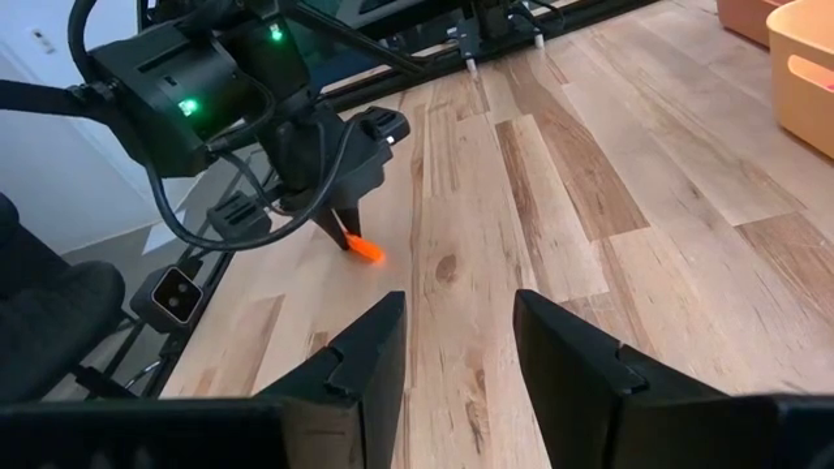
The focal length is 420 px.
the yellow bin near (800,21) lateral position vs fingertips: 10 inches right
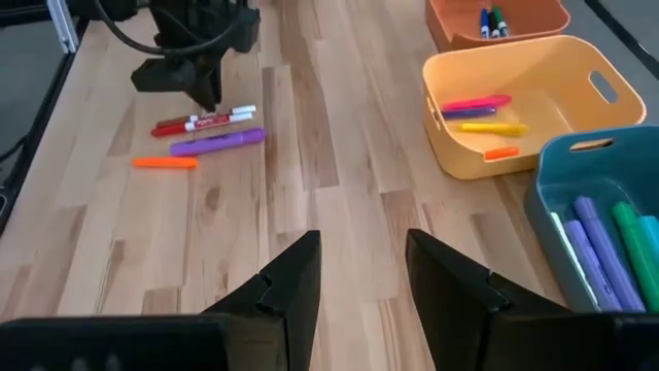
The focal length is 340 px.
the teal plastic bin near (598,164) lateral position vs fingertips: 11 inches right
